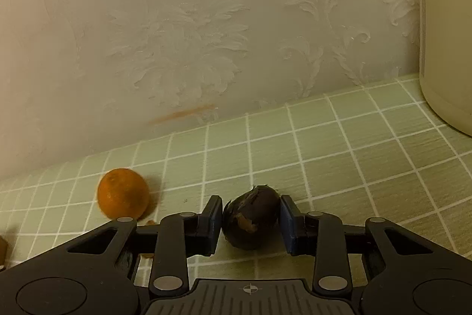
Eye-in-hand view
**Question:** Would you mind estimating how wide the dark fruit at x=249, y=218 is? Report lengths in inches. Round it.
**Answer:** My estimate is 1 in.

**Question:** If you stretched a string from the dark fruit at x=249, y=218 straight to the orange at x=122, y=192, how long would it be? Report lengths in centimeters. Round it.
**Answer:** Around 11 cm, point to point.

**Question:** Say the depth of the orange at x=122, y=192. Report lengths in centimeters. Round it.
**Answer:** It's roughly 18 cm from the lens.

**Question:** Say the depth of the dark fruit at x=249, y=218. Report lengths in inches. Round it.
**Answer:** 5 in or so.

